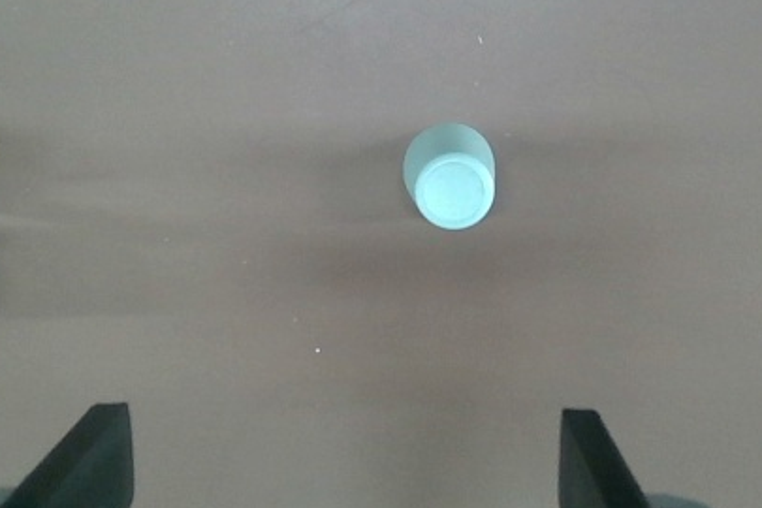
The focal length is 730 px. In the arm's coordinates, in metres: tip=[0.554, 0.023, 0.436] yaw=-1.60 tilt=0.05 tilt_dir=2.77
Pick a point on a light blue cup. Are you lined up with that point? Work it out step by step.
Light blue cup: at (448, 157)
Where the gripper would land: (392, 144)
Gap right in the image ~ 0.041 m
Gap up in the image ~ 0.002 m
Image right, in the arm's axes = (cos(yaw), sin(yaw)) = (cos(-1.60), sin(-1.60)) = (-0.029, -1.000)
Image up, in the arm's axes = (-sin(yaw), cos(yaw)) = (1.000, -0.029)
Move = gap right * image right + gap up * image up = 0.041 * (-0.029, -1.000) + 0.002 * (1.000, -0.029) = (0.001, -0.041) m
Target = tip + move = (0.554, 0.023) + (0.001, -0.041) = (0.555, -0.018) m
Distance to move = sqrt(0.001**2 + (-0.041)**2) = 0.041 m
Lined up (within 0.02 m)? 0.041 >= 0.02, so no
